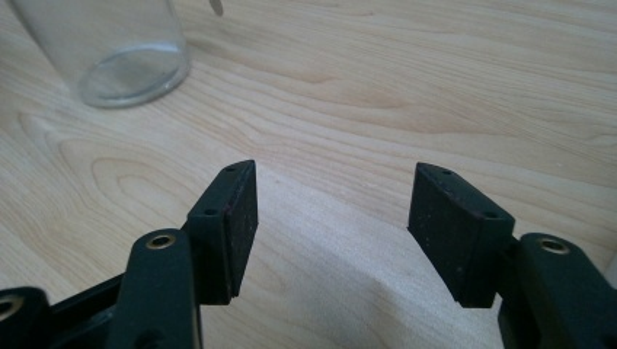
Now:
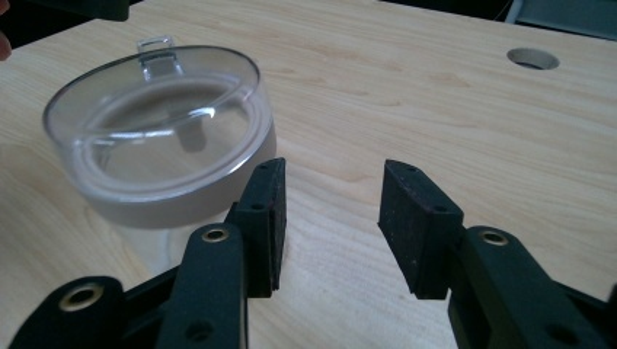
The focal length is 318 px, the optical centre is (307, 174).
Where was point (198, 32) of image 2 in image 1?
out of view
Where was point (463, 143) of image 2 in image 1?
[438, 47]
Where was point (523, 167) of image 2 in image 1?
[500, 67]
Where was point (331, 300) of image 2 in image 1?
[284, 188]
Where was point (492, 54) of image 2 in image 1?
out of view
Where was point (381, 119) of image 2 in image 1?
[352, 28]
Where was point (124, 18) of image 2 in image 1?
moved
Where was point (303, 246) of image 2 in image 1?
[257, 141]
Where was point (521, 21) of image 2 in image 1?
out of view
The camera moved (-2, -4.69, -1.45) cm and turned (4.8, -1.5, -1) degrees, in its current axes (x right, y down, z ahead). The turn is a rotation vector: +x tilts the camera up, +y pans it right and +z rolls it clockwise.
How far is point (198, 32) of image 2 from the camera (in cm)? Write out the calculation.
Match in image 1: out of view, so can't triangulate
Depth ≈ 41.1 cm
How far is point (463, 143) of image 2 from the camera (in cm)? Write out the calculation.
Match in image 1: (438, 47)
Lens distortion: small
With the camera's turn undone = (438, 47) rotated by (-4.8, 1.5, 1) degrees = (446, 78)
Shift in y = 78 − 143 = -65 px
Pixels from centre = 78 − 174 = -96 px
Depth = (focal length × move down − pixels from centre × move ahead) ÷ shift = (318 × (-4.69) − (-96) × (-1.45)) ÷ (-65) = (-1491.42 − 139.2) ÷ (-65) = -1630.62 ÷ (-65) = 25.1 cm
